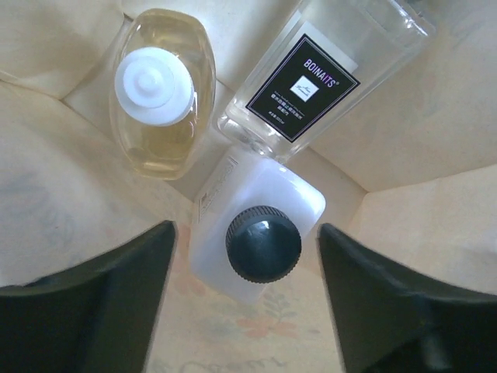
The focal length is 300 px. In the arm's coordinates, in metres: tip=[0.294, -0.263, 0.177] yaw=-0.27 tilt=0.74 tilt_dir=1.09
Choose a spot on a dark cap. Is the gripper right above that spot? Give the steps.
Dark cap: at (260, 241)
Spot straight below the gripper: (242, 228)
Offset right in the image ≈ 0.005 m
Offset up in the image ≈ -0.002 m
Image right, in the arm's axes = (cos(yaw), sin(yaw)) = (cos(-0.27), sin(-0.27)) = (0.964, -0.267)
Image up, in the arm's axes = (-sin(yaw), cos(yaw)) = (0.267, 0.964)
Move = offset right × image right + offset up × image up = 0.005 × (0.964, -0.267) + (-0.002) × (0.267, 0.964) = (0.004, -0.003) m
Goal = tip + move = (0.294, -0.263) + (0.004, -0.003) = (0.298, -0.266) m
Length of the move = √(0.004² + (-0.003)²) = 0.005 m
Lined up (within 0.02 m)? 0.005 < 0.02, so yes
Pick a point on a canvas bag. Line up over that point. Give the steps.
Canvas bag: at (54, 202)
Spot straight below the gripper: (242, 228)
Offset right in the image ≈ -0.084 m
Offset up in the image ≈ 0.015 m
Image right, in the arm's axes = (cos(yaw), sin(yaw)) = (cos(-0.27), sin(-0.27)) = (0.964, -0.267)
Image up, in the arm's axes = (-sin(yaw), cos(yaw)) = (0.267, 0.964)
Move = offset right × image right + offset up × image up = -0.084 × (0.964, -0.267) + 0.015 × (0.267, 0.964) = (-0.077, 0.037) m
Goal = tip + move = (0.294, -0.263) + (-0.077, 0.037) = (0.217, -0.226) m
Length of the move = √((-0.077)² + 0.037²) = 0.085 m
Lined up to begin with (within 0.02 m)? 0.085 ≥ 0.02, so no
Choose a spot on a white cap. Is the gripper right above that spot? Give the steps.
White cap: at (159, 93)
Spot straight below the gripper: (242, 228)
Offset right in the image ≈ -0.036 m
Offset up in the image ≈ 0.060 m
Image right, in the arm's axes = (cos(yaw), sin(yaw)) = (cos(-0.27), sin(-0.27)) = (0.964, -0.267)
Image up, in the arm's axes = (-sin(yaw), cos(yaw)) = (0.267, 0.964)
Move = offset right × image right + offset up × image up = -0.036 × (0.964, -0.267) + 0.060 × (0.267, 0.964) = (-0.019, 0.067) m
Goal = tip + move = (0.294, -0.263) + (-0.019, 0.067) = (0.275, -0.196) m
Length of the move = √((-0.019)² + 0.067²) = 0.070 m
Lined up (within 0.02 m)? 0.070 ≥ 0.02, so no
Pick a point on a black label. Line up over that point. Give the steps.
Black label: at (311, 78)
Spot straight below the gripper: (242, 228)
Offset right in the image ≈ 0.058 m
Offset up in the image ≈ 0.086 m
Image right, in the arm's axes = (cos(yaw), sin(yaw)) = (cos(-0.27), sin(-0.27)) = (0.964, -0.267)
Image up, in the arm's axes = (-sin(yaw), cos(yaw)) = (0.267, 0.964)
Move = offset right × image right + offset up × image up = 0.058 × (0.964, -0.267) + 0.086 × (0.267, 0.964) = (0.079, 0.067) m
Goal = tip + move = (0.294, -0.263) + (0.079, 0.067) = (0.373, -0.196) m
Length of the move = √(0.079² + 0.067²) = 0.104 m
Lined up to begin with (within 0.02 m)? 0.104 ≥ 0.02, so no
